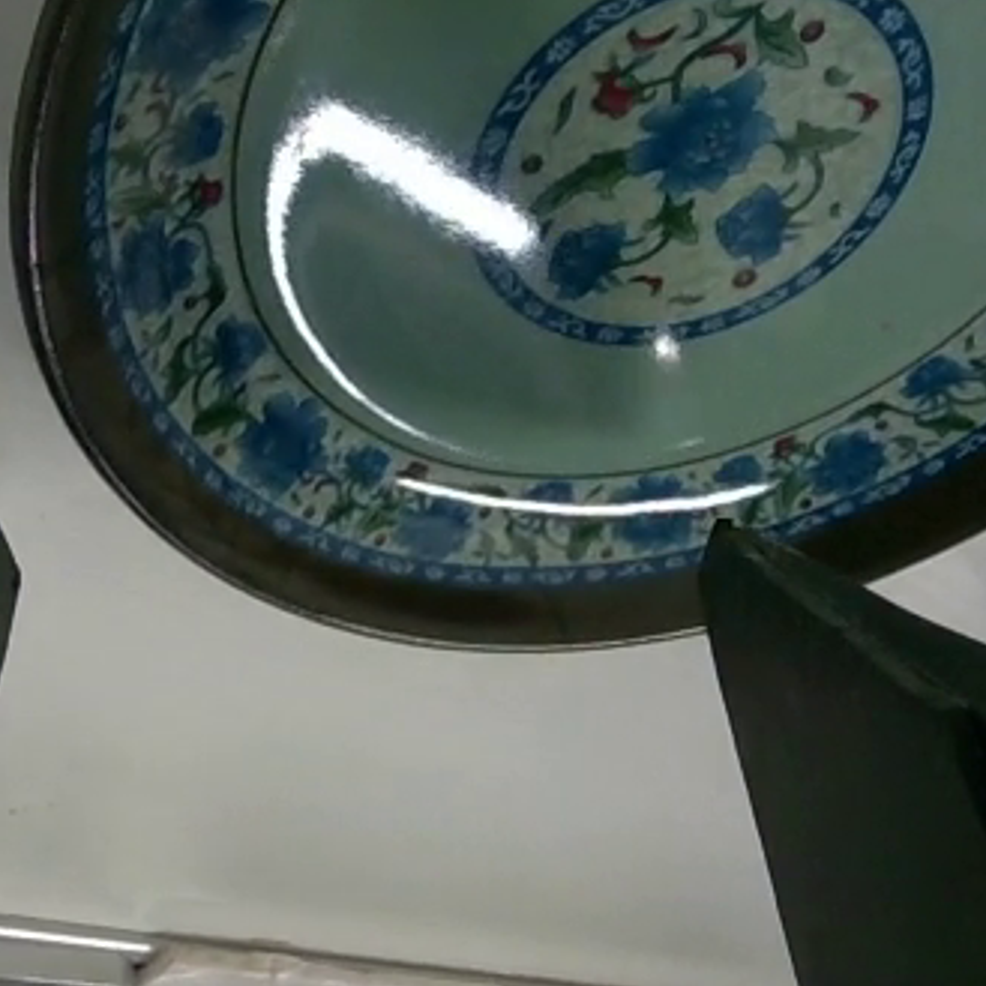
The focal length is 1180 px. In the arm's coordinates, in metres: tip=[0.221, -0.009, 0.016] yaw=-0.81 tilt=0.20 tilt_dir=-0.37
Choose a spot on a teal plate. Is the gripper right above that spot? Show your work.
Teal plate: pixel (693, 130)
Spot straight below the gripper: (338, 487)
Gap right in the picture ≈ 0.042 m
Gap up in the picture ≈ 0.048 m
Picture right, in the arm's axes = (cos(yaw), sin(yaw)) = (cos(-0.81), sin(-0.81)) = (0.689, -0.724)
Picture up, in the arm's axes = (-sin(yaw), cos(yaw)) = (0.724, 0.689)
Move = gap right * picture right + gap up * picture up = 0.042 * (0.689, -0.724) + 0.048 * (0.724, 0.689) = (0.064, 0.003) m
Target = tip + move = (0.221, -0.009) + (0.064, 0.003) = (0.285, -0.006) m
Length of the move = sqrt(0.064^2 + 0.003^2) = 0.064 m
Lined up (within 0.02 m)? 0.064 >= 0.02, so no
